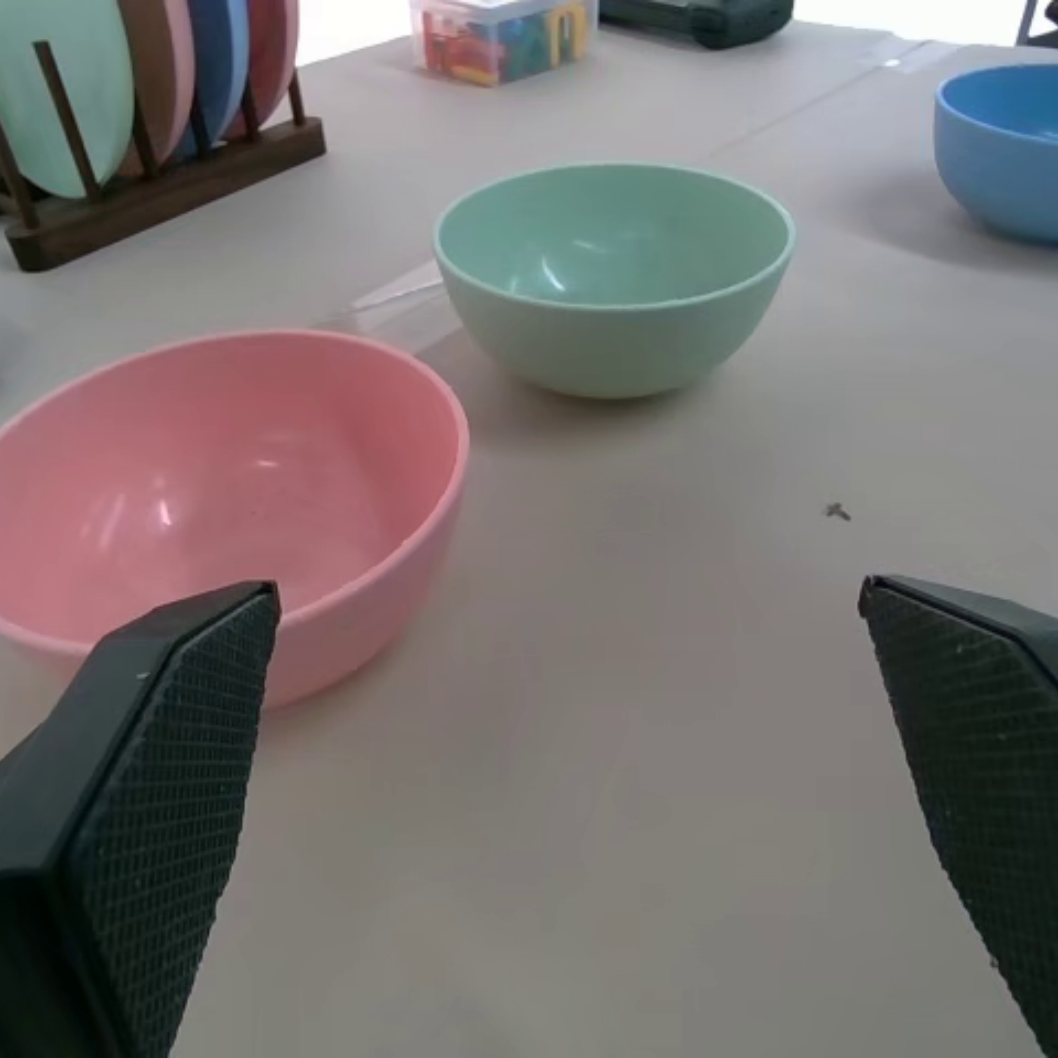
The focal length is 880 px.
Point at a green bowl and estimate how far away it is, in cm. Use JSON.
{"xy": [613, 274], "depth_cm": 37.8}
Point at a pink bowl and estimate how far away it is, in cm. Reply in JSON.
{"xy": [212, 497], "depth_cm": 28.1}
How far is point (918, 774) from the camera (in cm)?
9.2
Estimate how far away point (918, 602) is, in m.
0.09
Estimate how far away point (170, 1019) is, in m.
0.07
